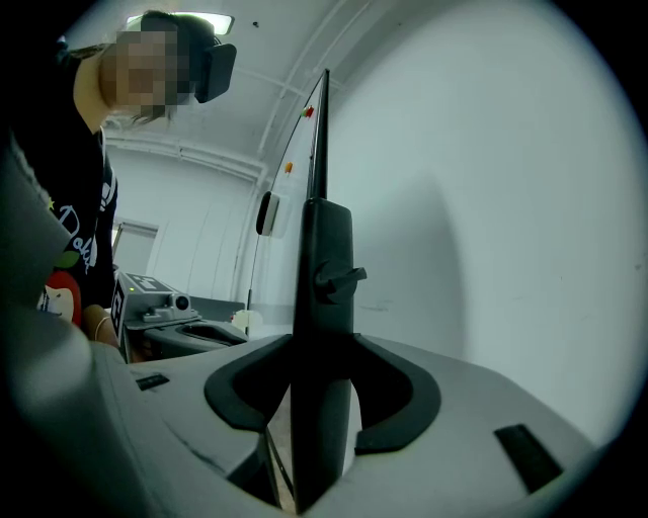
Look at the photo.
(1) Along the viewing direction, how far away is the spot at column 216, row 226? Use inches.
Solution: about 63.3in
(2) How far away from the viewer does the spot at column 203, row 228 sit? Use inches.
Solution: about 60.2in
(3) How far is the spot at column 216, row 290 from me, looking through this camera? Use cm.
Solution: about 149.5cm
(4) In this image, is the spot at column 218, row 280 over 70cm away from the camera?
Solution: yes
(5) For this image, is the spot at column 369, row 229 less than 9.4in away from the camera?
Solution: no
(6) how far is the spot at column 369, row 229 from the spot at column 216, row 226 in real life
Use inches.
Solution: about 73.0in
